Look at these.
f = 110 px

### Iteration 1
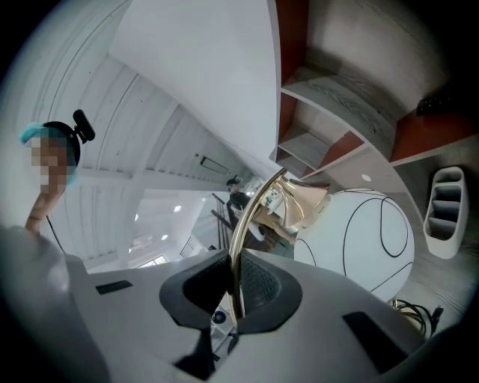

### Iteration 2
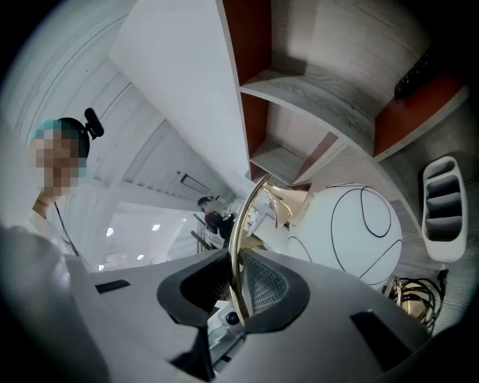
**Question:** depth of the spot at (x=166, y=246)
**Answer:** 12.3 feet

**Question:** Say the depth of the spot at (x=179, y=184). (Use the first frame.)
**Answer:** 7.5 feet

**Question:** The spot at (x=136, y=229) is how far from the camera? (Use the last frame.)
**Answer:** 8.8 feet

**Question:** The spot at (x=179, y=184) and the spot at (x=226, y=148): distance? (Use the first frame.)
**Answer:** 5.4 feet

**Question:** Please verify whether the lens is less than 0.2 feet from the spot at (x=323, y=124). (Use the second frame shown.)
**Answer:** no

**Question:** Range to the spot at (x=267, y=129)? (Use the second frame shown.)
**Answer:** 1.4 feet

